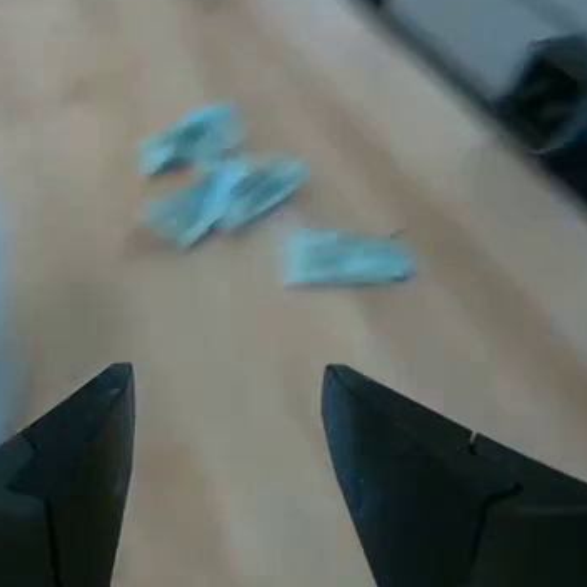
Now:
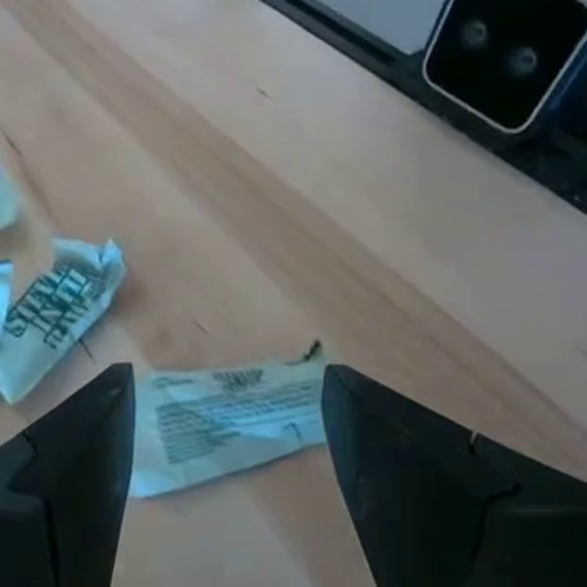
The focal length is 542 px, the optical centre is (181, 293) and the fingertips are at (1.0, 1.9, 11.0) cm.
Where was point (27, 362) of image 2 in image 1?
[241, 212]
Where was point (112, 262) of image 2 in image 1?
[292, 175]
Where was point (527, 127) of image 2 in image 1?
[548, 151]
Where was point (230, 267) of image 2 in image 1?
[356, 189]
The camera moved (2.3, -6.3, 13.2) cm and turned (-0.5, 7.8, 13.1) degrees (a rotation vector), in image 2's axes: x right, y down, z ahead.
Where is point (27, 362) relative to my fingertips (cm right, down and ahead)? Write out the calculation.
In image 1: (241, 212)
Lens distortion: small
Corrected for the turn = (241, 212) rotated by (0.5, -7.8, -13.1) degrees = (147, 204)
Parallax in y = 204 − 362 = -158 px
Pixels from centre = 204 − 293 = -89 px
Depth = (focal length × move down − pixels from centre × move ahead) / parallax = (542 × (-6.3) − (-89) × 13.2) / (-158) = (-3414.6 − (-1174.8)) / (-158) = -2239.8 / (-158) = 14.2 cm
Right of the camera = (x − centre x) × depth / focal length = (27 − 181) × 14.2 / 542 = -4.0 cm
Down from the camera = (y − centre y) × depth / focal length = (362 − 293) × 14.2 / 542 = 1.8 cm
From the fingertips = (right, down, depth) − fingertips = (-4.0, 1.8, 14.2) − (1.0, 1.9, 11.0) = (-5.0, -0.1, 3.2) cm
Would closing now pinch that exact spot? no
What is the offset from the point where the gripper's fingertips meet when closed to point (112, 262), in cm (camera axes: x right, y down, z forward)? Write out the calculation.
In image 1: (292, 175)
Lens distortion: small
Corrected for the turn = (292, 175) rotated by (0.5, -7.8, -13.1) degrees = (188, 158)
Parallax in y = 158 − 262 = -104 px
Pixels from centre = 158 − 293 = -135 px
Depth = (focal length × move down − pixels from centre × move ahead) / parallax = (542 × (-6.3) − (-135) × 13.2) / (-104) = (-3414.6 − (-1782)) / (-104) = -1632.6 / (-104) = 15.7 cm
Right of the camera = (x − centre x) × depth / focal length = (112 − 181) × 15.7 / 542 = -2.0 cm
Down from the camera = (y − centre y) × depth / focal length = (262 − 293) × 15.7 / 542 = -0.9 cm
From the fingertips = (right, down, depth) − fingertips = (-2.0, -0.9, 15.7) − (1.0, 1.9, 11.0) = (-3.0, -2.8, 4.7) cm
Would closing now pinch that exact spot? no
